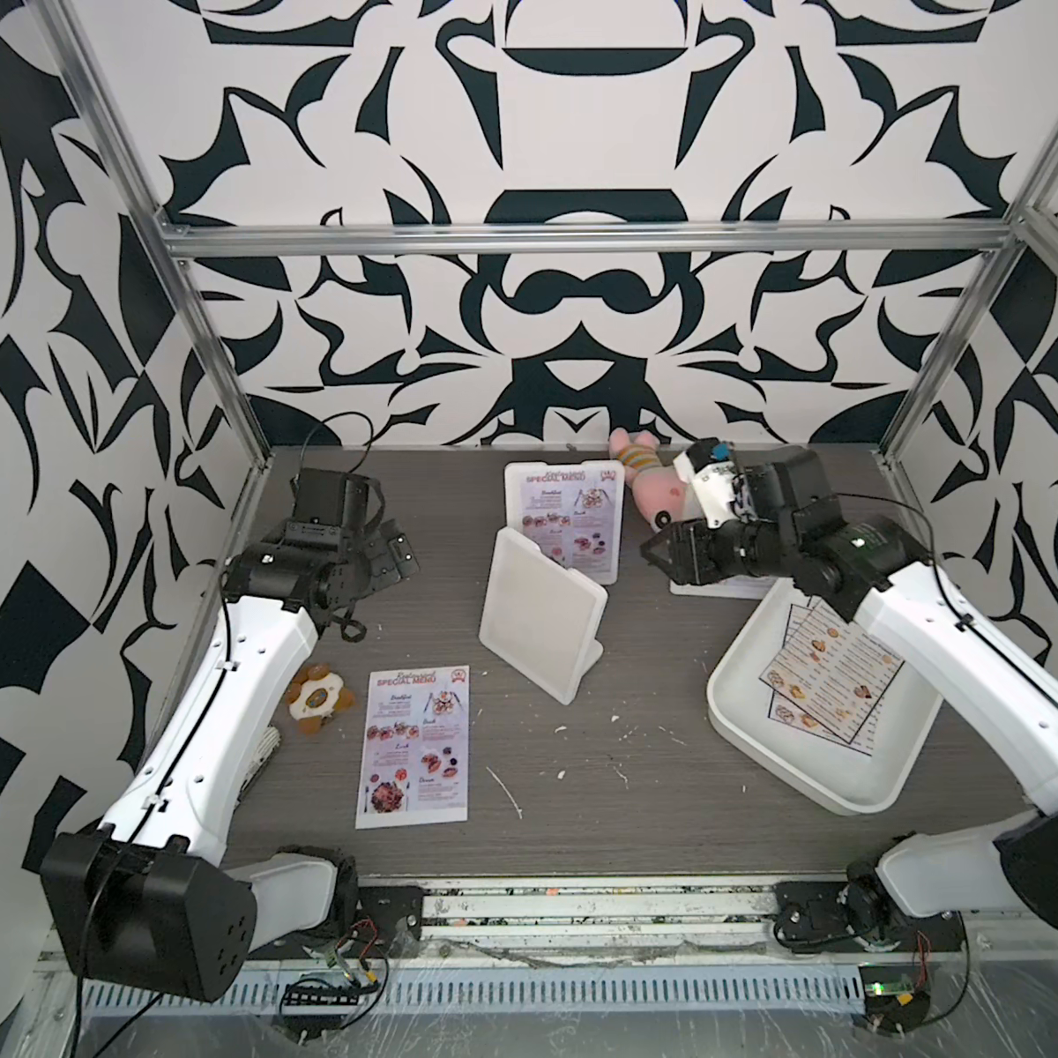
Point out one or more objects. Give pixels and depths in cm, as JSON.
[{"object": "pink special menu sheet", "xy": [413, 769], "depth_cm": 86.8}]
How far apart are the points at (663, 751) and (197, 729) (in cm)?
61.0
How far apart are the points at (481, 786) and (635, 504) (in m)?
0.497
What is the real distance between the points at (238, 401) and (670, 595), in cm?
80.1
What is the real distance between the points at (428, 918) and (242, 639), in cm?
46.8
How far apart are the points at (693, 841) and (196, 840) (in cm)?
60.1
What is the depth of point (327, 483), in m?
0.592
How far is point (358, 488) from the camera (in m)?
0.619
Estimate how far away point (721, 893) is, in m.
0.784
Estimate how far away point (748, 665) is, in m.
0.948
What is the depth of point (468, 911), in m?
0.765
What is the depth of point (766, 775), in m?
0.849
